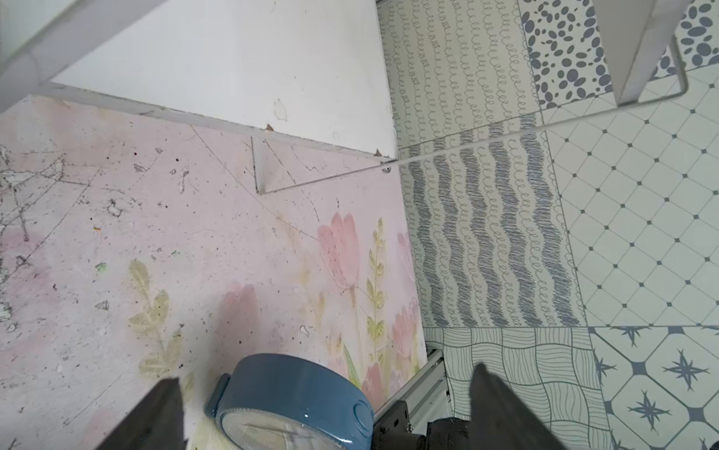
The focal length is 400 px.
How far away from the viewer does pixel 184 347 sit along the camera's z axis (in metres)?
0.33

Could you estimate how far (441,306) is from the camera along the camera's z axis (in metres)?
0.84

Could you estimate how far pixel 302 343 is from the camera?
46.0 cm

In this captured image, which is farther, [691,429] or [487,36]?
[487,36]

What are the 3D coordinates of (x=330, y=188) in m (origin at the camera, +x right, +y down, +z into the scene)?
(-0.043, -0.051, 0.556)

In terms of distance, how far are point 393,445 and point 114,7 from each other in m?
0.53

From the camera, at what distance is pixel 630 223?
67.9cm

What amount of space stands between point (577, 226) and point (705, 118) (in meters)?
0.23

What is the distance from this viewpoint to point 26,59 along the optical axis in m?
0.09

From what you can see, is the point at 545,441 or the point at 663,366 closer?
the point at 545,441

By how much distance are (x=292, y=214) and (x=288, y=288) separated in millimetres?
80

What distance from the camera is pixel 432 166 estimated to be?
83.9 centimetres

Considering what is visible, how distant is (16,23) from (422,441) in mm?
531

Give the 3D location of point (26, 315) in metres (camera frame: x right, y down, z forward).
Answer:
(-0.202, 0.051, 0.232)

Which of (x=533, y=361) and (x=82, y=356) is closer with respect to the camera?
(x=82, y=356)

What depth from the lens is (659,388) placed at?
677 mm

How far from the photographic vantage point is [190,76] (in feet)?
0.52

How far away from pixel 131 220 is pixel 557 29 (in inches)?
29.82

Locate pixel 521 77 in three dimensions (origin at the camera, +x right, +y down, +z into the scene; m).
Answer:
(0.301, -0.264, 0.748)

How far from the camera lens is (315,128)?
0.785ft

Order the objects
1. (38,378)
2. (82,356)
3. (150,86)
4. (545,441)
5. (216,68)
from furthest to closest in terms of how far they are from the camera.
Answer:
(82,356) → (38,378) → (216,68) → (150,86) → (545,441)

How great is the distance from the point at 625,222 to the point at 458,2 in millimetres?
494

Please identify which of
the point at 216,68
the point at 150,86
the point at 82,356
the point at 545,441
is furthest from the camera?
the point at 82,356
